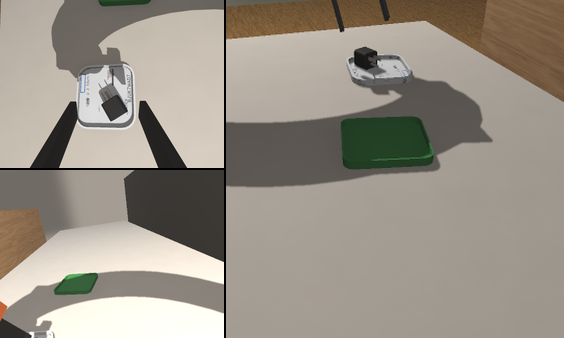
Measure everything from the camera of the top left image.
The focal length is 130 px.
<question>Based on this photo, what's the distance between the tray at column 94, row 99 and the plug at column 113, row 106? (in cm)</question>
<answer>About 5 centimeters</answer>
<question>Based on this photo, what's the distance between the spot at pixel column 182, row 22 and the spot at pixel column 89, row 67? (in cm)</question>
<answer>About 20 centimeters</answer>
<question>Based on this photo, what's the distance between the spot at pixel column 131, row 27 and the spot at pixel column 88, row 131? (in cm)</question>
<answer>About 22 centimeters</answer>
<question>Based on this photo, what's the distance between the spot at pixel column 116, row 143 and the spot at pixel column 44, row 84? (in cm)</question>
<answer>About 18 centimeters</answer>
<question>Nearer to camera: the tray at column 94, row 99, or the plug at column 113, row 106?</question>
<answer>The plug</answer>
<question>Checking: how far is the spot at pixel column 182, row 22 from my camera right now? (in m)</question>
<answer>About 0.24 meters</answer>
